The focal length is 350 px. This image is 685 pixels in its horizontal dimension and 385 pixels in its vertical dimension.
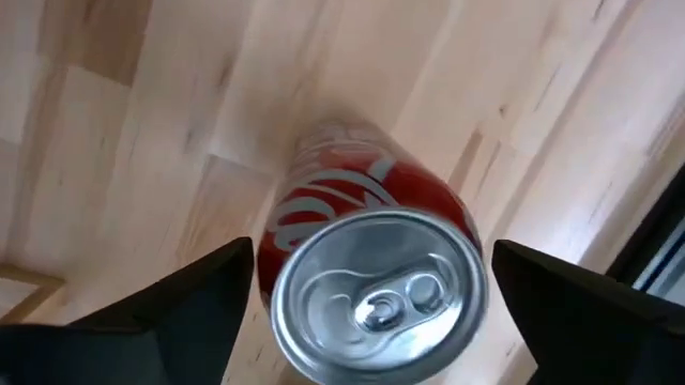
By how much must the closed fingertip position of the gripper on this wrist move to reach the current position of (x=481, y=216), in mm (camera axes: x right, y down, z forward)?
(72, -3, 108)

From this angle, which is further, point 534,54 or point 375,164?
point 534,54

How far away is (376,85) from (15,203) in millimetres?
206

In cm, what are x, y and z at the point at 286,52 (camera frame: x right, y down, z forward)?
(-3.2, -7.2, 17.6)

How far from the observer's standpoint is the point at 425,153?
20.1cm

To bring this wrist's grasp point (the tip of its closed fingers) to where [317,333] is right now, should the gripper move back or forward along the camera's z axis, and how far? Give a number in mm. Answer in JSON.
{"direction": "back", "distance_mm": 19}

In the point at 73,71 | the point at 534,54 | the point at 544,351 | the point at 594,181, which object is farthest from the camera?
the point at 594,181

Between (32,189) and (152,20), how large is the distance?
113 mm

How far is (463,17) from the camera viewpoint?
0.590 feet

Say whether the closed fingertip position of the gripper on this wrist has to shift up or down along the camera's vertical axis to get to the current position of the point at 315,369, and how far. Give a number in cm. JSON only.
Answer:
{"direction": "down", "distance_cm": 2.9}

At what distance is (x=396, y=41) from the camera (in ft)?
0.59

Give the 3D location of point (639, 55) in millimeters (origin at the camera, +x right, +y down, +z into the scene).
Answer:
(165, -79, 195)

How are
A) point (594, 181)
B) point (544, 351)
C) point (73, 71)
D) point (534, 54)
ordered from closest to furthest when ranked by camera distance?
point (544, 351) → point (73, 71) → point (534, 54) → point (594, 181)

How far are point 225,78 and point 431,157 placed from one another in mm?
121

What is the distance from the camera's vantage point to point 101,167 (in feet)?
0.61

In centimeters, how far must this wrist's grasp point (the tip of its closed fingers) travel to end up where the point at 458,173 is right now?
11.6

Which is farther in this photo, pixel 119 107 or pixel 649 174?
pixel 649 174

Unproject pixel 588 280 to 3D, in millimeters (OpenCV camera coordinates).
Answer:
(53, 20, 76)

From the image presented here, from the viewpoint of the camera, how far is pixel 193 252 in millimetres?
206

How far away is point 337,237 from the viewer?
0.09 meters

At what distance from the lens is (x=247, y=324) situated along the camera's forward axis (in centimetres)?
22.5

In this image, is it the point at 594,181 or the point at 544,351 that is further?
the point at 594,181

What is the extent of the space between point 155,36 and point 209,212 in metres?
0.09

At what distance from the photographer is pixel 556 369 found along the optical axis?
0.265 ft

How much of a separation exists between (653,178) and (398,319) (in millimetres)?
229

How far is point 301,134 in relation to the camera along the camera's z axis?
0.19 meters

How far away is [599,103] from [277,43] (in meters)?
0.19
